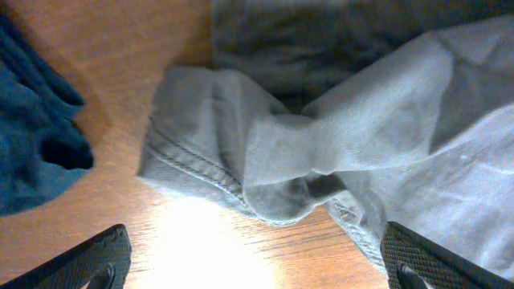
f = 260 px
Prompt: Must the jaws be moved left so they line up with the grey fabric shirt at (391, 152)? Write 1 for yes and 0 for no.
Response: 0

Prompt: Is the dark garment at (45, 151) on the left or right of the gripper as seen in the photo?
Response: left

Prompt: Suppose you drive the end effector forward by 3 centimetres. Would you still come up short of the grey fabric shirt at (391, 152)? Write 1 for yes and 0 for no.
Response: 1

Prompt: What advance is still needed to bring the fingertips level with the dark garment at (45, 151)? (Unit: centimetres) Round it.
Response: ~8 centimetres

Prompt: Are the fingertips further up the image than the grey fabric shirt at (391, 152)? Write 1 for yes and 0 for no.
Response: 0

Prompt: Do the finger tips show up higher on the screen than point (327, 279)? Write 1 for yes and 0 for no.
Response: 1

